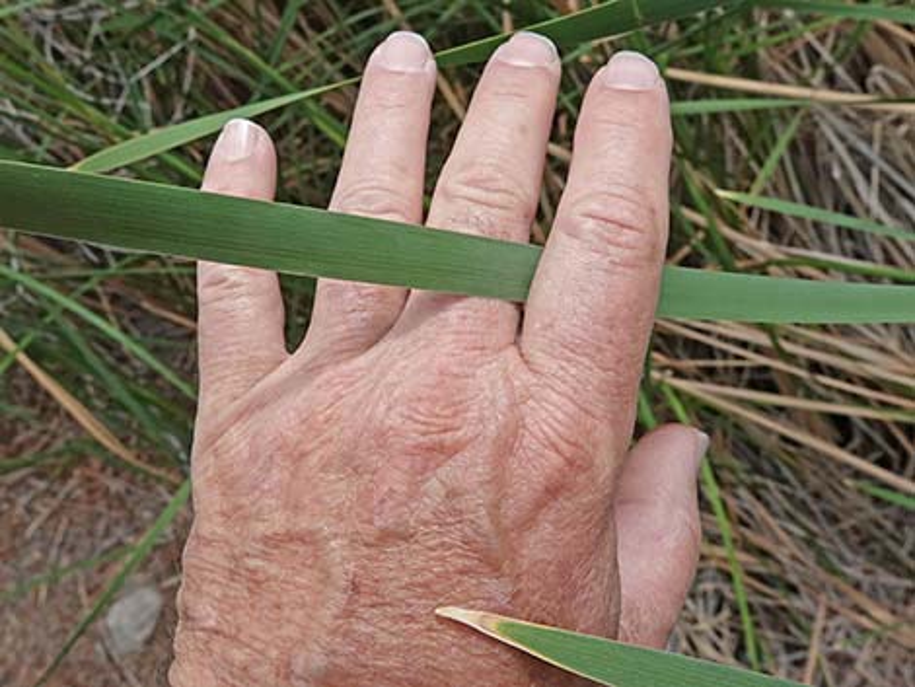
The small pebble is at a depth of 65.0 cm.
